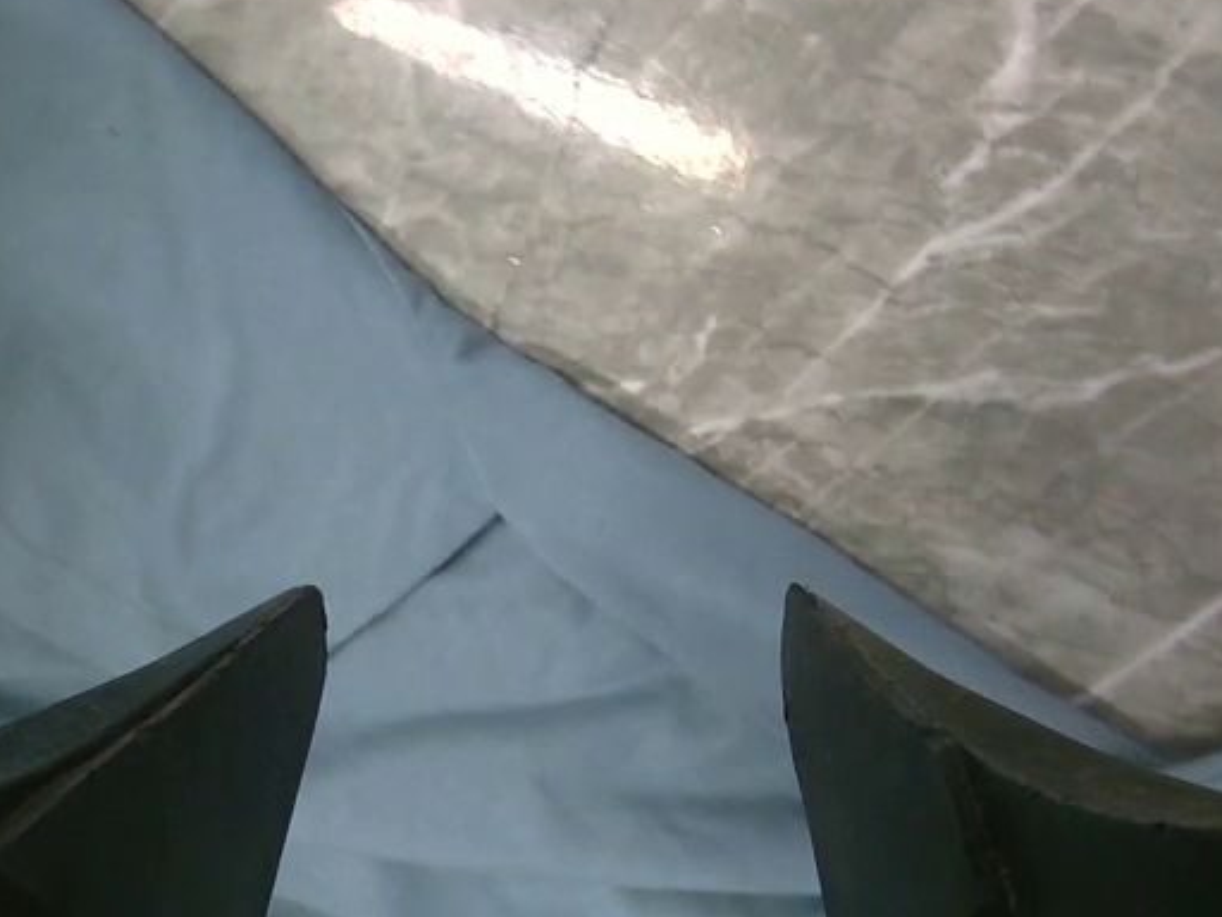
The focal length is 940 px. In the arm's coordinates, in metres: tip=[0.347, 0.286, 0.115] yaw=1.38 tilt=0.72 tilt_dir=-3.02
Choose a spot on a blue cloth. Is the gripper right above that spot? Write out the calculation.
Blue cloth: pixel (125, 392)
Going straight down, the gripper lands at: (661, 496)
Error right in the image ≈ -0.161 m
Error up in the image ≈ 0.023 m
Image right, in the arm's axes = (cos(yaw), sin(yaw)) = (cos(1.38), sin(1.38)) = (0.190, 0.982)
Image up, in the arm's axes = (-sin(yaw), cos(yaw)) = (-0.982, 0.190)
Move = error right × image right + error up × image up = -0.161 × (0.190, 0.982) + 0.023 × (-0.982, 0.190) = (-0.053, -0.154) m
New position = tip + move = (0.347, 0.286) + (-0.053, -0.154) = (0.294, 0.132) m
Length of the move = √((-0.053)² + (-0.154)²) = 0.163 m
Lined up (within 0.02 m)? 0.163 ≥ 0.02, so no
